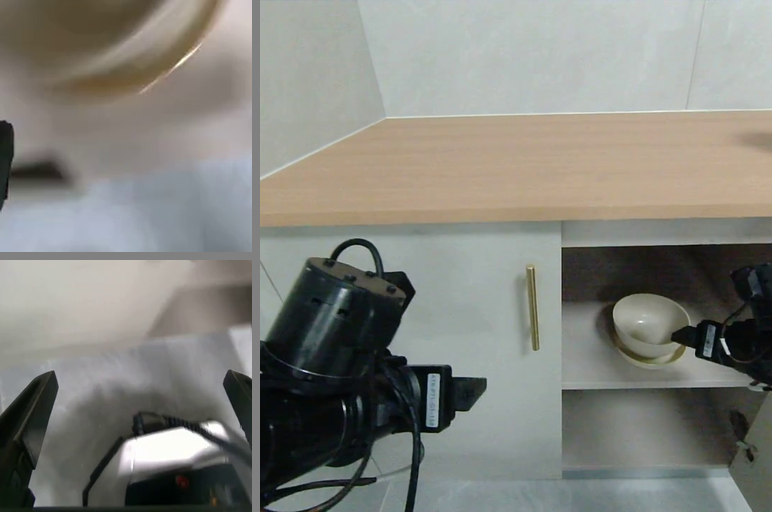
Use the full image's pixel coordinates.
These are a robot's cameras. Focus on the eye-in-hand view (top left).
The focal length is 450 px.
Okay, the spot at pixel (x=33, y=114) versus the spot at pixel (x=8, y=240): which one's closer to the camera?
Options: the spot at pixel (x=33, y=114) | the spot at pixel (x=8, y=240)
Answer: the spot at pixel (x=33, y=114)
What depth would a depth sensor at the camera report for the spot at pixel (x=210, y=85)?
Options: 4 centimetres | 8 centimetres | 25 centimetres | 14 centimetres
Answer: 25 centimetres
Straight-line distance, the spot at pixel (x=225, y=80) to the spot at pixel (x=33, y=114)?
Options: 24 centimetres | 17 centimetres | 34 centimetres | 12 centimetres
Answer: 12 centimetres
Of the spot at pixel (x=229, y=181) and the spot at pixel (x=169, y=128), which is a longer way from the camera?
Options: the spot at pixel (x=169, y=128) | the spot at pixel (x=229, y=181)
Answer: the spot at pixel (x=229, y=181)
